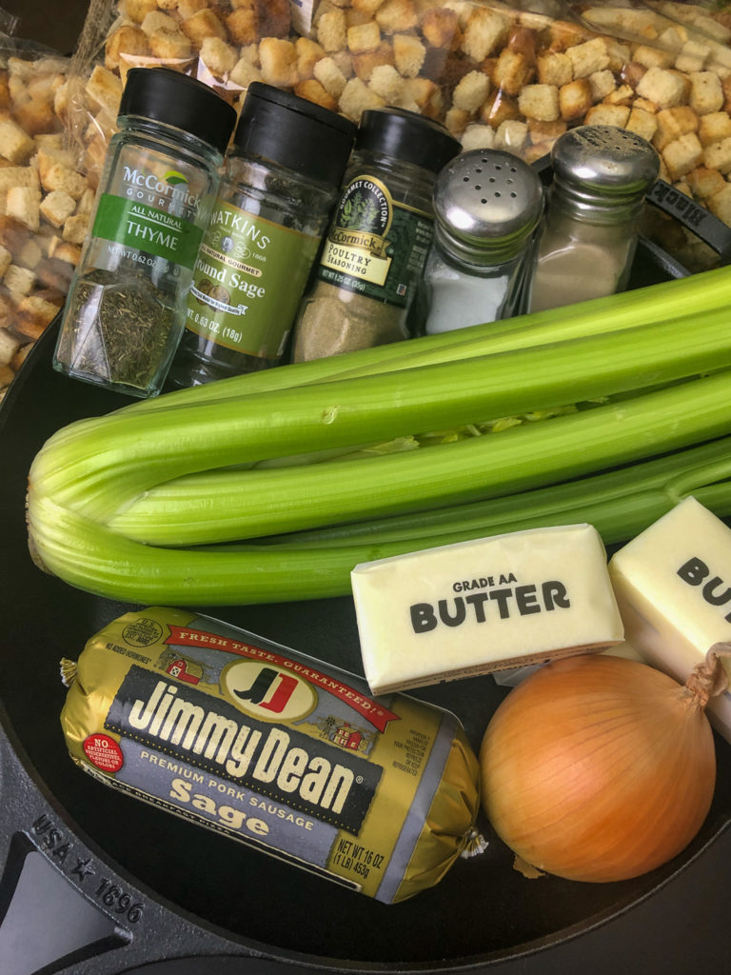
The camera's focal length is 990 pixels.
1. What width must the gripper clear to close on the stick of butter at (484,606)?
41 millimetres.
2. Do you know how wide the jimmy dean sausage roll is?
62 millimetres.
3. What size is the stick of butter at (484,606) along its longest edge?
81 millimetres.
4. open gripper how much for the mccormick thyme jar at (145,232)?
38 millimetres.
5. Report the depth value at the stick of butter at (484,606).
315 millimetres.
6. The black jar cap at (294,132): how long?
41 millimetres.
